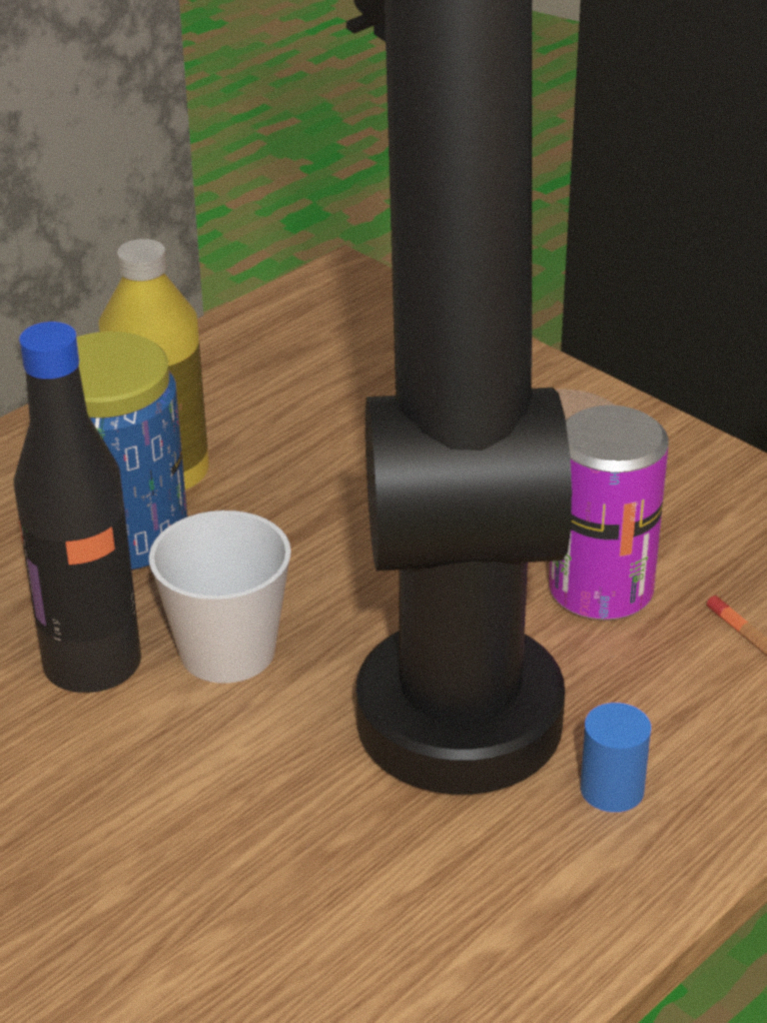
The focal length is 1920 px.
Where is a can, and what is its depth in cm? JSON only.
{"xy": [612, 512], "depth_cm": 113.2}
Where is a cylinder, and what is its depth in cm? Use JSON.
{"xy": [615, 756], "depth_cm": 103.4}
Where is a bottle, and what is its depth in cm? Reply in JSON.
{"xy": [73, 524], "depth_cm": 106.4}
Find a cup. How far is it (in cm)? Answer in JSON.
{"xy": [223, 567], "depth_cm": 117.1}
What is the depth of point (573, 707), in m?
1.127
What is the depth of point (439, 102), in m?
0.898
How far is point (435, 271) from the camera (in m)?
0.931
